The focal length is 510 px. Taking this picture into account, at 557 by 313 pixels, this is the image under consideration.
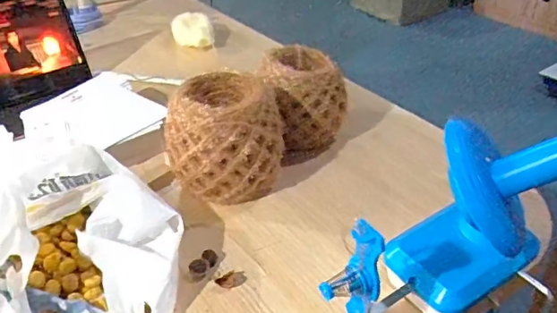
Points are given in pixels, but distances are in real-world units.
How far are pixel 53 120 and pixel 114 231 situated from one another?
0.293 m

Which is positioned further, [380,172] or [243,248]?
[380,172]

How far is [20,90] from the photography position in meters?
0.935

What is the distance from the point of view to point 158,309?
1.699ft

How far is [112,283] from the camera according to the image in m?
0.557

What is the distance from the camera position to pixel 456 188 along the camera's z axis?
50.6 centimetres

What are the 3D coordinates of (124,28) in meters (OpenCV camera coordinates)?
(-0.361, -0.302, 1.206)

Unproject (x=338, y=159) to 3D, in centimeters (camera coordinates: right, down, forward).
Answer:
(9.1, 0.5, 76.7)

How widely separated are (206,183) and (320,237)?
0.158 meters

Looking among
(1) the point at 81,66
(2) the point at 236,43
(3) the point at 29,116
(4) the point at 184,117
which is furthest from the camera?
(2) the point at 236,43

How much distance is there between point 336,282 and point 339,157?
0.363 meters

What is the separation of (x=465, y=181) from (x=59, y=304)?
17.22 inches

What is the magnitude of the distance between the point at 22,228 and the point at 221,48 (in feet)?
2.103

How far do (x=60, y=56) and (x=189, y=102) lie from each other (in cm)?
46.0

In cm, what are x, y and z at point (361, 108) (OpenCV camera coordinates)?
(13.5, -7.8, 83.5)

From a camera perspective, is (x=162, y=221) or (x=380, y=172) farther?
(x=380, y=172)

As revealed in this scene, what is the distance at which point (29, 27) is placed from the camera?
921 mm

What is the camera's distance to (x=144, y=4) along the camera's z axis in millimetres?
1321

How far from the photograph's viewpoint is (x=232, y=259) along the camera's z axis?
1.966 ft

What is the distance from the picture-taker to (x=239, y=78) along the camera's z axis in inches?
27.32

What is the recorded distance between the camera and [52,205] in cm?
59.0

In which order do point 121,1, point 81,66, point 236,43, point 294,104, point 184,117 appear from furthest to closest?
point 121,1 → point 236,43 → point 81,66 → point 294,104 → point 184,117

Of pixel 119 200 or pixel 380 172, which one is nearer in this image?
pixel 119 200
